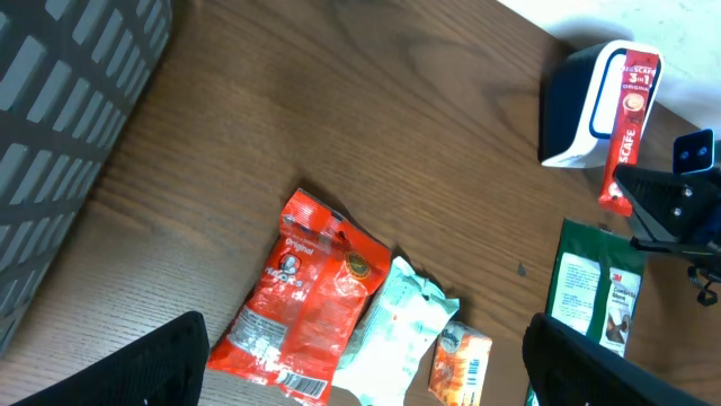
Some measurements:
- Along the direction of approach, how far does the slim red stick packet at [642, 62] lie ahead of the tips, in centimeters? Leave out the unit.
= 30.5
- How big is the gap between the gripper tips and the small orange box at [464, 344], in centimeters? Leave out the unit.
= 27.4
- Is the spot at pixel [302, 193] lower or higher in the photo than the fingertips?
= Higher.
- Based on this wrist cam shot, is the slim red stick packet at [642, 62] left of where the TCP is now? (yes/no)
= No.
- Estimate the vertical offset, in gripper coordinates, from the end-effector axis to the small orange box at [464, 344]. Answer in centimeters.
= down: 19.1
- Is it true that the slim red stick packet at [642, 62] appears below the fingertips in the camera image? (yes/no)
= No.
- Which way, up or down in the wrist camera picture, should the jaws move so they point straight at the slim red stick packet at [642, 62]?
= up
